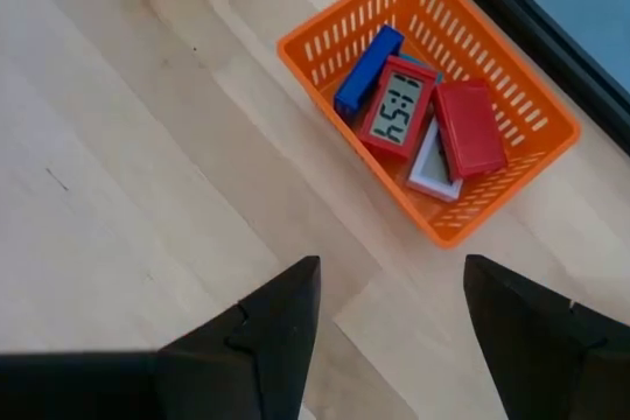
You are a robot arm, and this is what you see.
Operator: how much to move the arm left or right and up or down so it lines up with the orange tray at (433, 111)
Report lengths in mm.
Robot: 39 right, then 26 up
Operator: Tool tip moves 85 mm along its heading. Still short of the orange tray at (433, 111) afterwards? Answer yes or no.
Robot: yes
Operator: From the end effector's own viewpoint, up or down to point at the red clock at (394, 107)?
Robot: up
Operator: how far forward must the claw go to be level with the red clock at (394, 107)
Report lengths in mm. Number only.
Robot: 152
